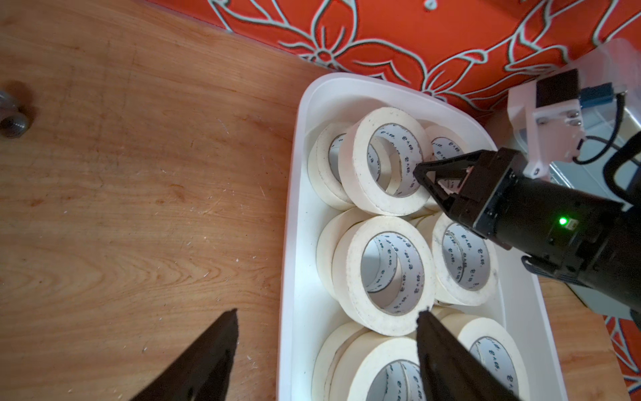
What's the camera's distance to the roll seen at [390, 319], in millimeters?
The depth is 221 mm.
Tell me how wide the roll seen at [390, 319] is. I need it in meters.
About 0.115 m across.
